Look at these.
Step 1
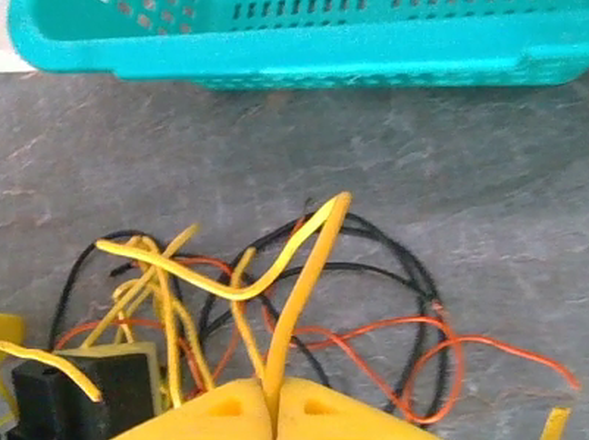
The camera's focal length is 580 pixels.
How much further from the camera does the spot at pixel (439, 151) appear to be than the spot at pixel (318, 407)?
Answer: Around 184 mm, I think.
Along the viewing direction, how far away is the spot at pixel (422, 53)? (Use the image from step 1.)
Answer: Estimated at 166 mm.
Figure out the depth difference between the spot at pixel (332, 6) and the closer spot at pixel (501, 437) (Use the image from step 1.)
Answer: It's 62 mm deeper.
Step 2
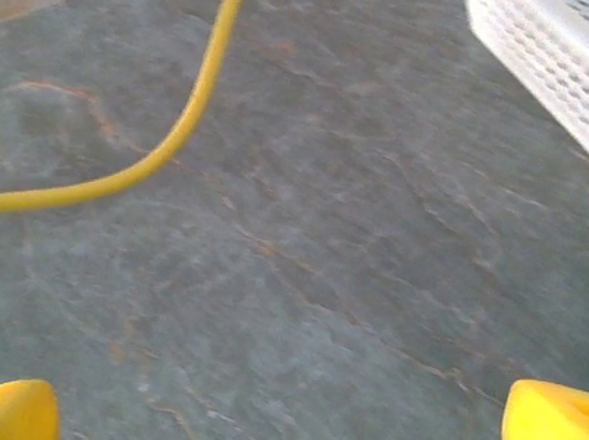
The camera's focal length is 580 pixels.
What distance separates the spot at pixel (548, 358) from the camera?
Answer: 291 mm from the camera.
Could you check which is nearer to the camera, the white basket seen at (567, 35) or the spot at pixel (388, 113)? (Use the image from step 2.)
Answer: Pretty sure it's the white basket seen at (567, 35).
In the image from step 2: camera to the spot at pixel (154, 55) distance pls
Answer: It's roughly 450 mm from the lens.
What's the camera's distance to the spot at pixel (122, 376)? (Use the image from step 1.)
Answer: The spot at pixel (122, 376) sits about 217 mm away.
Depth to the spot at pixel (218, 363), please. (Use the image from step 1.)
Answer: Depth: 281 mm.
